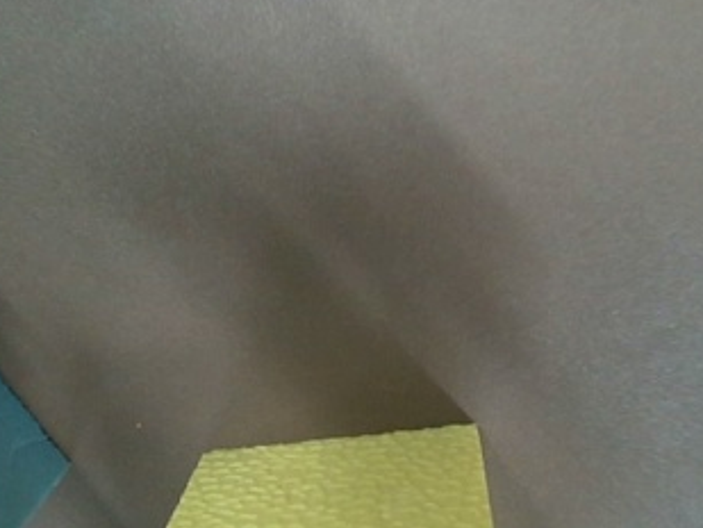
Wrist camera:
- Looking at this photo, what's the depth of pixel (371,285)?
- 18.0 cm or so.
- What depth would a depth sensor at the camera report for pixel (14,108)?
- Its depth is about 17.4 cm.
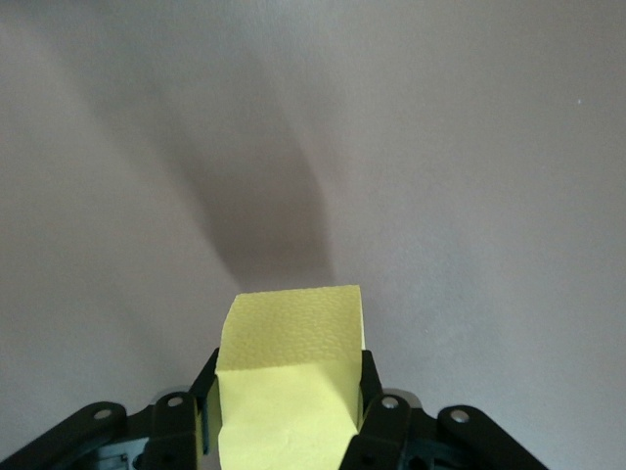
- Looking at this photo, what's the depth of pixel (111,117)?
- 22.2 cm or so.
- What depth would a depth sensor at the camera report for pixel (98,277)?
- Its depth is about 26.1 cm.
